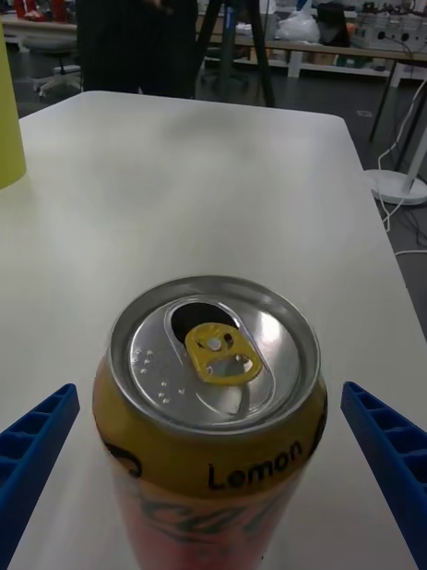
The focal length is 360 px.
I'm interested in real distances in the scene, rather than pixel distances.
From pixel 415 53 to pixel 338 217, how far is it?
2455 millimetres

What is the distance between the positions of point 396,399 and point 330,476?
0.073 metres

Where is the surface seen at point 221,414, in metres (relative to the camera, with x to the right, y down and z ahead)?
(0.002, 0.030, 0.084)

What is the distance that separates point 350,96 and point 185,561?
5.433 meters

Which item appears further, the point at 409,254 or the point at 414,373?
the point at 409,254

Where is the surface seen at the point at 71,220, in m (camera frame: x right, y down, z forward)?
(-0.152, -0.069, 0.388)

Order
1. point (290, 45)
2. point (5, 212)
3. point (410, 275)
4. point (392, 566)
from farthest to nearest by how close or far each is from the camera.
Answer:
point (290, 45), point (410, 275), point (5, 212), point (392, 566)

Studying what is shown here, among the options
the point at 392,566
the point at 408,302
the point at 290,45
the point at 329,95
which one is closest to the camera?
the point at 392,566

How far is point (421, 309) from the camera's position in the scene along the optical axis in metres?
1.520

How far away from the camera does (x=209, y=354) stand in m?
0.095

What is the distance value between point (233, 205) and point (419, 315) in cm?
135.7

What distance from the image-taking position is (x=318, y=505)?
0.577ft

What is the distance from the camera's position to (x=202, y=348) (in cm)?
9.6

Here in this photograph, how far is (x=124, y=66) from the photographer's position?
133.9 cm

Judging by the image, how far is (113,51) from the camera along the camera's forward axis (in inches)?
51.48

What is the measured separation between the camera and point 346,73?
549.6cm

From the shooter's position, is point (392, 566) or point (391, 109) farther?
point (391, 109)

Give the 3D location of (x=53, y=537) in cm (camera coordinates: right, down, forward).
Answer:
(-7.2, 11.3, 16.0)

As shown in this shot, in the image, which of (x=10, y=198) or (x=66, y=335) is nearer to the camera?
(x=66, y=335)

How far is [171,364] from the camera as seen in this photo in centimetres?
9.4

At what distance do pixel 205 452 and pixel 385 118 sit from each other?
432.1cm

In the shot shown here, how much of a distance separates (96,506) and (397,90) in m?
5.584

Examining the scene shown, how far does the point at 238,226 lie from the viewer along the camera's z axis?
1.297 feet
